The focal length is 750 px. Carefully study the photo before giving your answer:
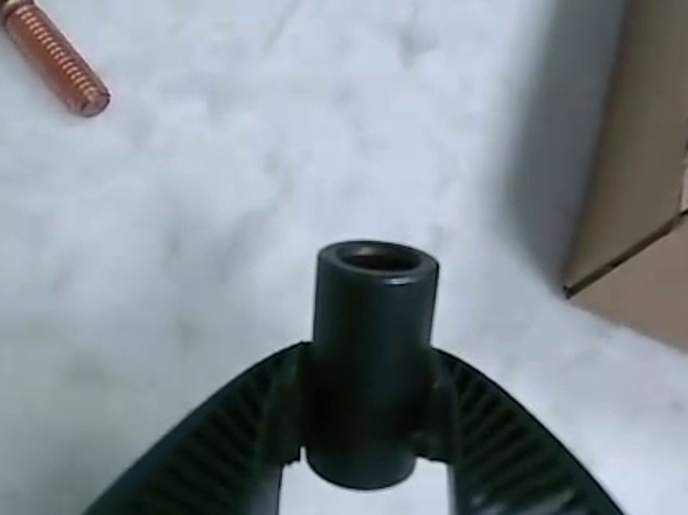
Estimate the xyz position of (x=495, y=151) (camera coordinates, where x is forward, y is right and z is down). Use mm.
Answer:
(200, 41, -29)

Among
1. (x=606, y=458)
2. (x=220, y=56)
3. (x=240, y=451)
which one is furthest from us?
(x=220, y=56)

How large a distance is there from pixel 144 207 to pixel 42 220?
0.022m

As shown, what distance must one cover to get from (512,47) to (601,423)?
0.361ft

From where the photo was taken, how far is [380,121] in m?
0.198

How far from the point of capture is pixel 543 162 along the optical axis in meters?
0.201

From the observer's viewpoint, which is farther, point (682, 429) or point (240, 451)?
point (682, 429)

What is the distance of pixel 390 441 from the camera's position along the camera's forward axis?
120 millimetres

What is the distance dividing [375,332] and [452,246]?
75 mm

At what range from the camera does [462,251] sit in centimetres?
18.5

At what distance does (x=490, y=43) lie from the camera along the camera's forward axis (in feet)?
0.708

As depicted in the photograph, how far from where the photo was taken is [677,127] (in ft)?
0.530

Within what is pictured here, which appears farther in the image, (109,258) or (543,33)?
(543,33)

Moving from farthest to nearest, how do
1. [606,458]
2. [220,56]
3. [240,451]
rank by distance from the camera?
[220,56]
[606,458]
[240,451]

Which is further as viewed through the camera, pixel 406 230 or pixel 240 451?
pixel 406 230

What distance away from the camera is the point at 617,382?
17.7cm

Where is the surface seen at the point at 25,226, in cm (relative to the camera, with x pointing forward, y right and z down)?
(17.0, -7.0, -0.7)

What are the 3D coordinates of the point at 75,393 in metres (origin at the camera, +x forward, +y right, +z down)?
(0.157, -0.055, 0.028)

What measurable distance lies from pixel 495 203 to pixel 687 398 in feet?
0.220

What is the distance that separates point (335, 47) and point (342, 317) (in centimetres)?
11.1

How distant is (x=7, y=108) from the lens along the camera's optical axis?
0.598ft

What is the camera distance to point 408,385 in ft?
0.391
